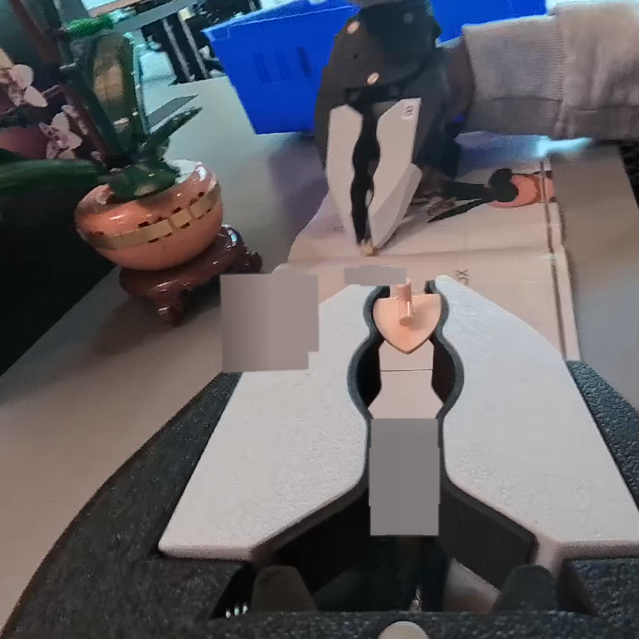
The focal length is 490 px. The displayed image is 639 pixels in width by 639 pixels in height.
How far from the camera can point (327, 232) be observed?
0.347 m

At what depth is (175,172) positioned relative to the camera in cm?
27.0

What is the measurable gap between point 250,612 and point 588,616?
0.040 metres

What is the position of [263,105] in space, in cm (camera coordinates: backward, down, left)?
(-50.6, -21.5, 5.1)

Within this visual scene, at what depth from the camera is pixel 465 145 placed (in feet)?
1.322

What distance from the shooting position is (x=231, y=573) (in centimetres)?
6.5

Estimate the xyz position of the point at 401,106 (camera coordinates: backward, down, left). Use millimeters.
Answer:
(-296, -132, -53)

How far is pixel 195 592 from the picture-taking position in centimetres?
6.3

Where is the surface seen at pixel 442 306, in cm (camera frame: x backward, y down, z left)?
(-11.0, -0.3, -2.9)

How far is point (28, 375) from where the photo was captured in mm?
322

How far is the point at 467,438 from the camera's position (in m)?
0.076

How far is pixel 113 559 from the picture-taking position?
69mm

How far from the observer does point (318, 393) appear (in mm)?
90
